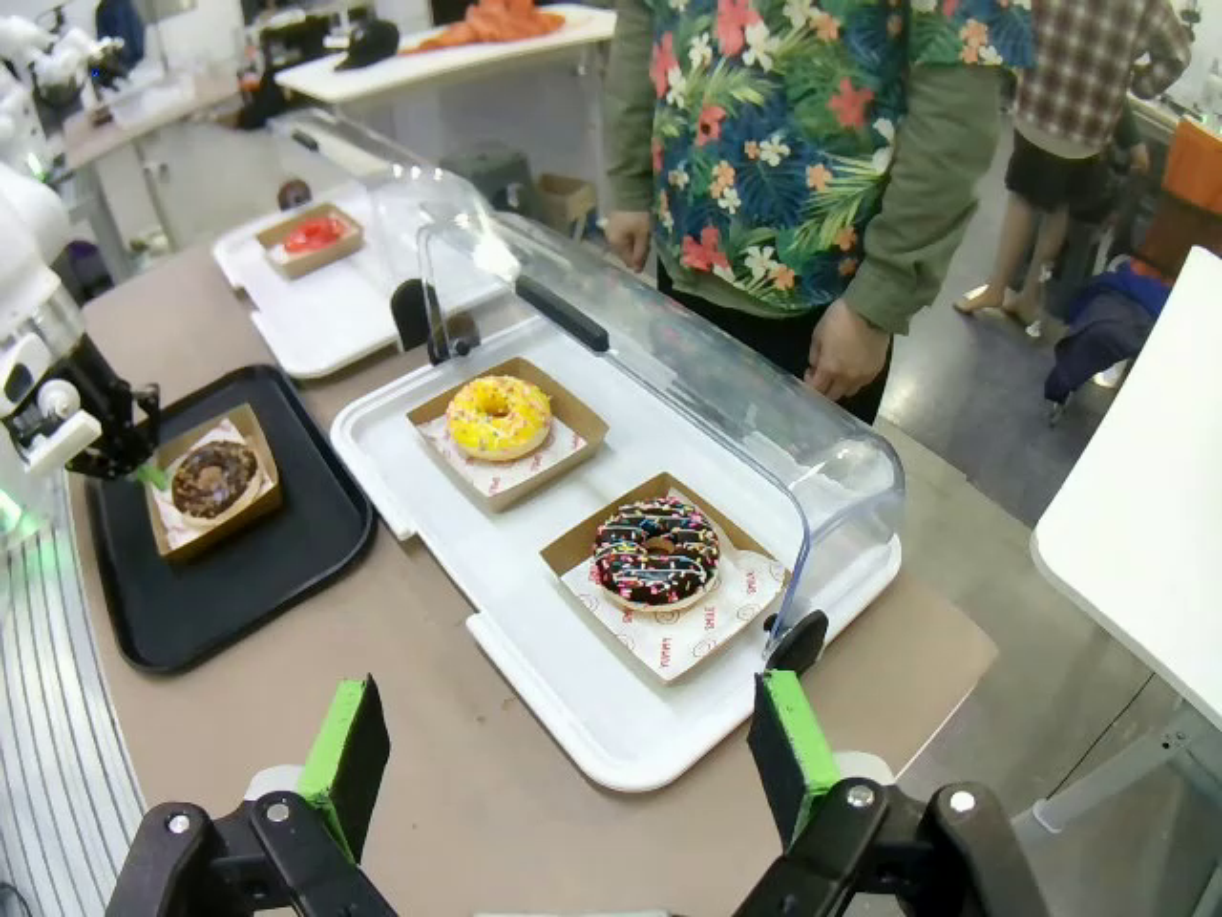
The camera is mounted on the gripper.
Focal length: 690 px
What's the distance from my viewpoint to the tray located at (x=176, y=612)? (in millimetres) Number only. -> 508
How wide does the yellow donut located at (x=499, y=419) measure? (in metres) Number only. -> 0.092
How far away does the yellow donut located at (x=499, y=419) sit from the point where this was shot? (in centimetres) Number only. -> 60.8
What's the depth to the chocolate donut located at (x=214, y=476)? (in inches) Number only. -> 22.5
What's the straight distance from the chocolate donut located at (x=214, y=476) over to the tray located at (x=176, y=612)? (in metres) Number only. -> 0.134
